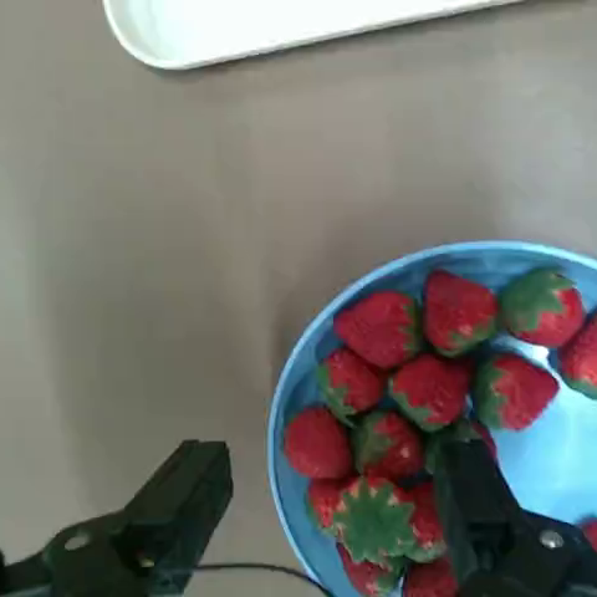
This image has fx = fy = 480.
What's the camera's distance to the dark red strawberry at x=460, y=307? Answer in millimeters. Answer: 188mm
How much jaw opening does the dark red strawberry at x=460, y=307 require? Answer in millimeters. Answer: 28mm
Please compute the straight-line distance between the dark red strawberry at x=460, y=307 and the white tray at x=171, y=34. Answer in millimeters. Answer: 190mm
